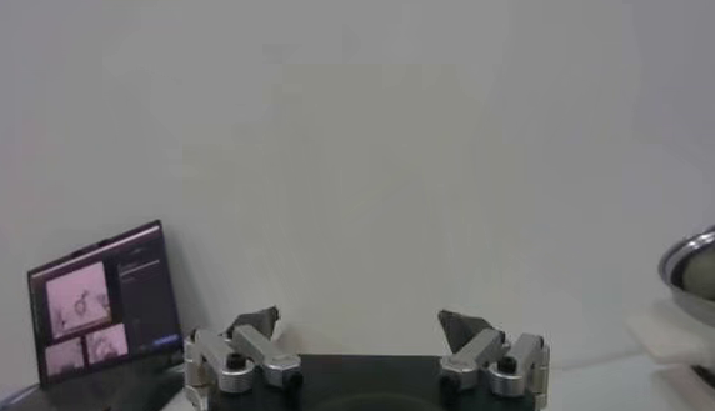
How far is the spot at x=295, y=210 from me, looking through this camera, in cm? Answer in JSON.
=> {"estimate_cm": 72.1}
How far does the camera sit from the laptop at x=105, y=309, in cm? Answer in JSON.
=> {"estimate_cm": 78.1}
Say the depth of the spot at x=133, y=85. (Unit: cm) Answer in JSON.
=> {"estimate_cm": 77.4}
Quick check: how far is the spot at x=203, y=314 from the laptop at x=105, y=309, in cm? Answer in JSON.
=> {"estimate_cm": 19.8}
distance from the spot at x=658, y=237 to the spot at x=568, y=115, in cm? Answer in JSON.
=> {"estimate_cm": 22.1}
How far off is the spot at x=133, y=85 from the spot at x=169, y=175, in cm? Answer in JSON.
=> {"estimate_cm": 18.7}
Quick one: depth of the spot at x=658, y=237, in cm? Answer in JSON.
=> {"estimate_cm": 60.7}
